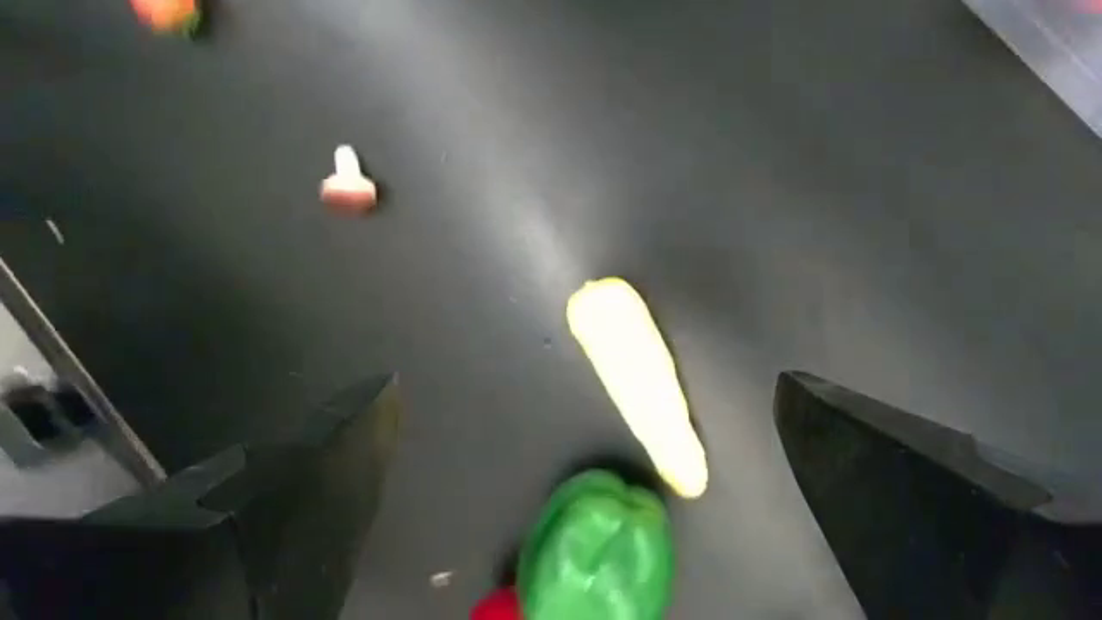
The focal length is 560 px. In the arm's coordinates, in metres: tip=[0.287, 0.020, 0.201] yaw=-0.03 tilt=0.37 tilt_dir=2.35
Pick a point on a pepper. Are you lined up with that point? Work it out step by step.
Pepper: pixel (594, 567)
Spot straight below the gripper: (672, 304)
Error right in the picture ≈ -0.029 m
Error up in the picture ≈ -0.122 m
Picture right, in the arm's axes = (cos(yaw), sin(yaw)) = (cos(-0.03), sin(-0.03)) = (1.000, -0.030)
Picture up, in the arm's axes = (-sin(yaw), cos(yaw)) = (0.030, 1.000)
Move = error right * picture right + error up * picture up = -0.029 * (1.000, -0.030) + (-0.122) * (0.030, 1.000) = (-0.033, -0.121) m
New position = tip + move = (0.287, 0.020) + (-0.033, -0.121) = (0.254, -0.101) m
Distance to move = sqrt((-0.033)^2 + (-0.121)^2) = 0.125 m
Lined up (within 0.02 m)? 0.125 >= 0.02, so no
